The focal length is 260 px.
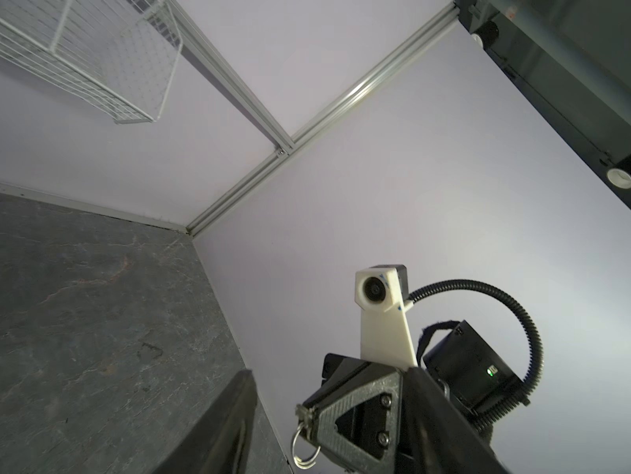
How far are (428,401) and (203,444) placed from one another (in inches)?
2.35

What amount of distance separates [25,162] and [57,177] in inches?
1.96

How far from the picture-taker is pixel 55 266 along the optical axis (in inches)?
17.66

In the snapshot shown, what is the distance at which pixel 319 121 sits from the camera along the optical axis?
756 mm

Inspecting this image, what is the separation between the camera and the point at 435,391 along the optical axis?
0.08 m

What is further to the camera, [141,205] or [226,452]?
[141,205]

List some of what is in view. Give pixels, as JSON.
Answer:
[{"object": "split ring", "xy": [306, 445]}]

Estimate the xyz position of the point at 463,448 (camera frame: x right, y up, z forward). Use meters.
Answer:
(0.034, -0.046, 0.060)

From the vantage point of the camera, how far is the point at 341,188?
0.74 meters

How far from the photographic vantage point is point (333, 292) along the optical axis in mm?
708

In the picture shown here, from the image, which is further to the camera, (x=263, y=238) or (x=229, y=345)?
(x=263, y=238)

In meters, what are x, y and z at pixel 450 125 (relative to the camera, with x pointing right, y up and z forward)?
(0.353, 0.270, 0.672)

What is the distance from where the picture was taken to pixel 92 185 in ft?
1.84

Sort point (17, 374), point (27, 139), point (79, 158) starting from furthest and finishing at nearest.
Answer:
point (79, 158)
point (27, 139)
point (17, 374)

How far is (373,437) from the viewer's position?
174mm

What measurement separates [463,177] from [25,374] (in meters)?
0.85

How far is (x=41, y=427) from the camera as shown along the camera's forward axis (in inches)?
13.17

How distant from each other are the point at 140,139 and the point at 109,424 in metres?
0.46
